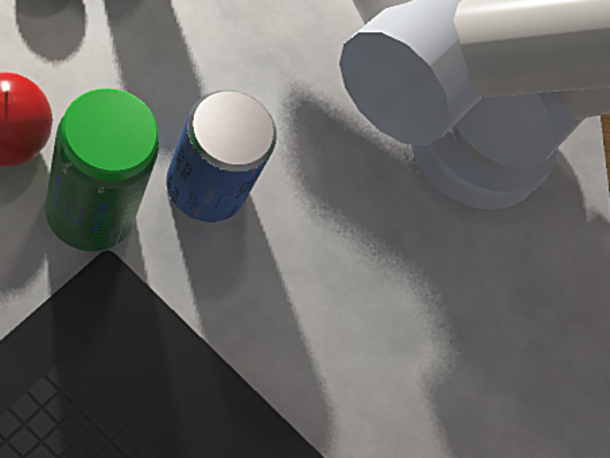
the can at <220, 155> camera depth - 85.6 cm
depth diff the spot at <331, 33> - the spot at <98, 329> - 19.9 cm
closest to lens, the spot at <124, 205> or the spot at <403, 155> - The spot at <124, 205>
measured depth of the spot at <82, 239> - 88.1 cm
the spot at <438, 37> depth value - 83.7 cm
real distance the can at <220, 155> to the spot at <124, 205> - 8.6 cm
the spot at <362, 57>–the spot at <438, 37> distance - 6.5 cm
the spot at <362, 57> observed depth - 87.0 cm
